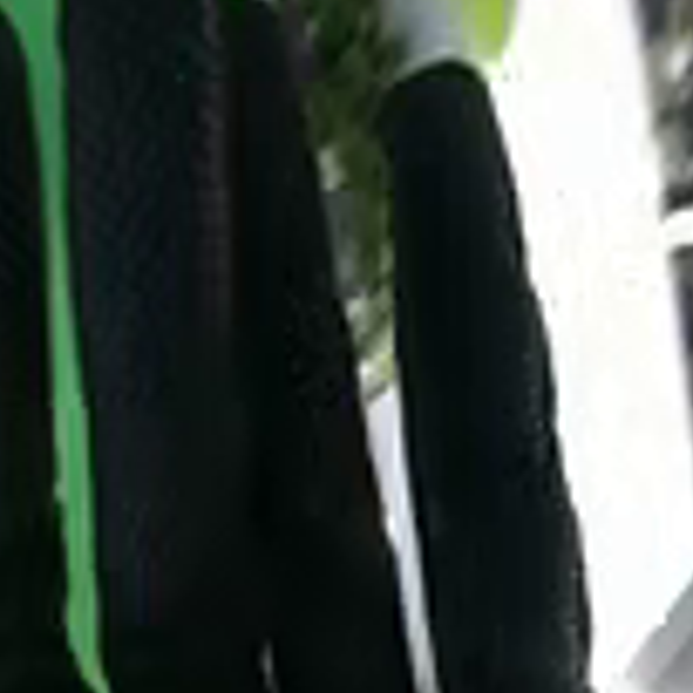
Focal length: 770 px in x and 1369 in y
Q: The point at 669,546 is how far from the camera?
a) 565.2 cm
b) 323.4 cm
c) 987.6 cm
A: b
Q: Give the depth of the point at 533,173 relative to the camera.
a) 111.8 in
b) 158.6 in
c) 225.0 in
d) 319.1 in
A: a
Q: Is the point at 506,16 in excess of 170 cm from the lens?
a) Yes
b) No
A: a
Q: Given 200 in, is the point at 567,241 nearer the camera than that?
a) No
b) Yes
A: b
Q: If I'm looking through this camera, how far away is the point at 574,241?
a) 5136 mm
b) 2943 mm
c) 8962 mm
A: b
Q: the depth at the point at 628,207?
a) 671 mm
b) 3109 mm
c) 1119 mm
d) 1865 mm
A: b
